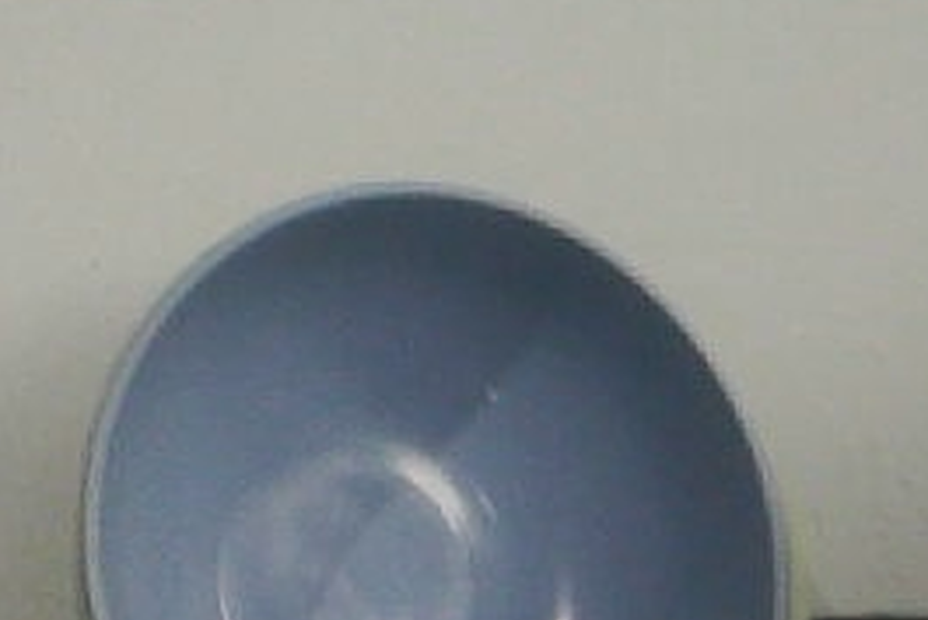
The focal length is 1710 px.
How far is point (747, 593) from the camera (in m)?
0.328
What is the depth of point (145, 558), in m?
0.325
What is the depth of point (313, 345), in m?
0.346
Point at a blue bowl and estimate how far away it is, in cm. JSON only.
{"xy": [435, 572], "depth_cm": 37.2}
